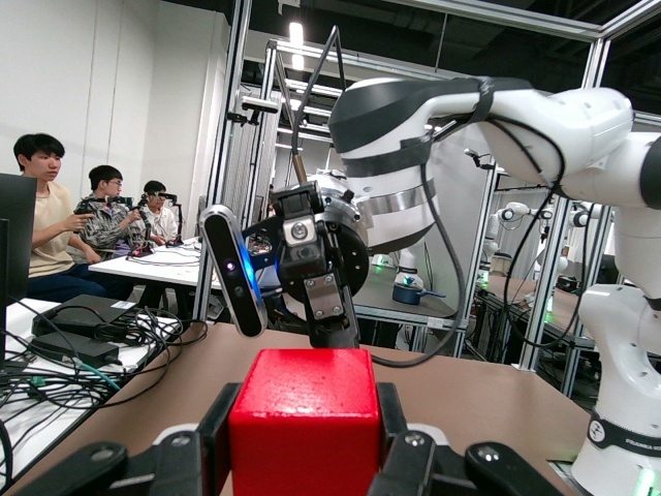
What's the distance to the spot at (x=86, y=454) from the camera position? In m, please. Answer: about 0.105 m
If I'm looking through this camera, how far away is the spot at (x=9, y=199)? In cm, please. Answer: about 98.1 cm
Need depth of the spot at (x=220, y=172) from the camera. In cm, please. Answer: about 134.1 cm
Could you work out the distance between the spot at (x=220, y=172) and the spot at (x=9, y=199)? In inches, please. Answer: about 22.5 in
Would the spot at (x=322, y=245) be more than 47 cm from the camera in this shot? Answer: no
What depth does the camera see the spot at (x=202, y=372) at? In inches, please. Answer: about 39.7 in
